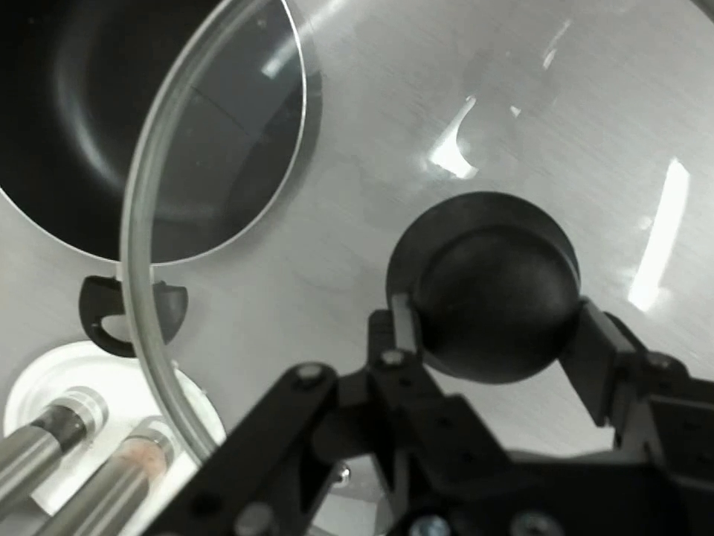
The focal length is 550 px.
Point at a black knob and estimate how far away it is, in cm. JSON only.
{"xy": [484, 265], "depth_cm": 15.1}
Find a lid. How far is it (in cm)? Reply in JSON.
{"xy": [590, 106], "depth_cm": 44.4}
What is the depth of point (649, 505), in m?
0.09
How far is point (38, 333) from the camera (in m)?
0.55
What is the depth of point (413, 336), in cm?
14.0
